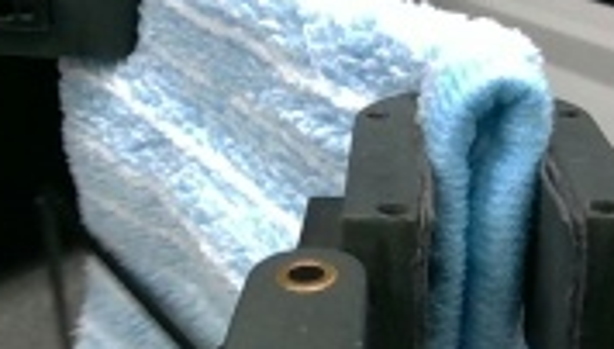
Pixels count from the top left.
closest to cam between the point at (43, 119) and the point at (401, 108)?
point at (401, 108)

Which of the point at (515, 212) and the point at (291, 95) is the camera farther from?
point at (291, 95)

Find the depth of the point at (15, 288). In m, please.
1.630

Camera distance of the point at (87, 146), in m?
0.188

Work out how far the point at (401, 108) is from the point at (87, 146). In m, please.
0.112

How far does the point at (32, 288) lie from the point of view of this shot, in m?
1.631

